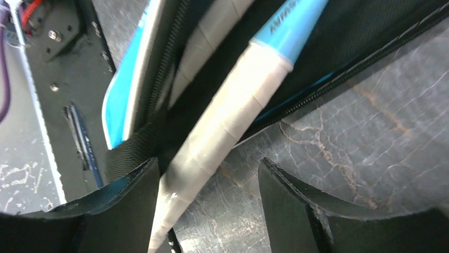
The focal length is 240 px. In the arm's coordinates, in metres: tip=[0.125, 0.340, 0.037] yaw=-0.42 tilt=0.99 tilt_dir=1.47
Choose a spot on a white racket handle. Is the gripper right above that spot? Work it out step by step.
White racket handle: pixel (238, 106)
Where the gripper would land: (209, 162)
Gap right in the picture ~ 0.025 m
Gap up in the picture ~ 0.031 m
Picture right, in the arm's axes = (cos(yaw), sin(yaw)) = (cos(-0.42), sin(-0.42)) = (0.913, -0.408)
Picture up, in the arm's axes = (-sin(yaw), cos(yaw)) = (0.408, 0.913)
Move = gap right * picture right + gap up * picture up = 0.025 * (0.913, -0.408) + 0.031 * (0.408, 0.913) = (0.035, 0.018) m
Goal = tip + move = (0.125, 0.340) + (0.035, 0.018) = (0.160, 0.358) m
Length of the move = sqrt(0.035**2 + 0.018**2) = 0.039 m
Lined up (within 0.02 m)? 0.039 >= 0.02, so no
